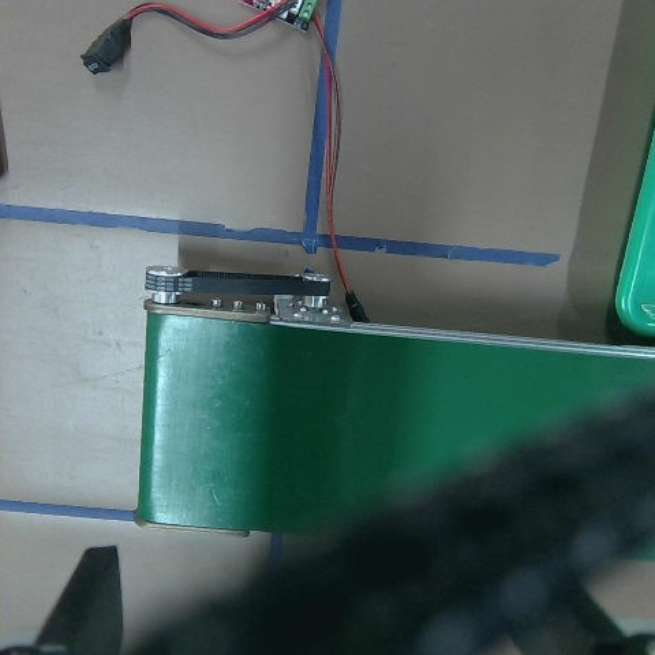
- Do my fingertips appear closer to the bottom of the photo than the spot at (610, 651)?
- no
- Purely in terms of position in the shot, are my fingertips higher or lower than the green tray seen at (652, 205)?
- lower
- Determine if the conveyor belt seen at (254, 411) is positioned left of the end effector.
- yes
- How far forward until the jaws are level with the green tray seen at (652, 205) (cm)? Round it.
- roughly 29 cm
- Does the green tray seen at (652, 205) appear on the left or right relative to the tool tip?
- right
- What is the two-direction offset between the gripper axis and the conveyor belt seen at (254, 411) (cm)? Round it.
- left 2 cm and down 3 cm
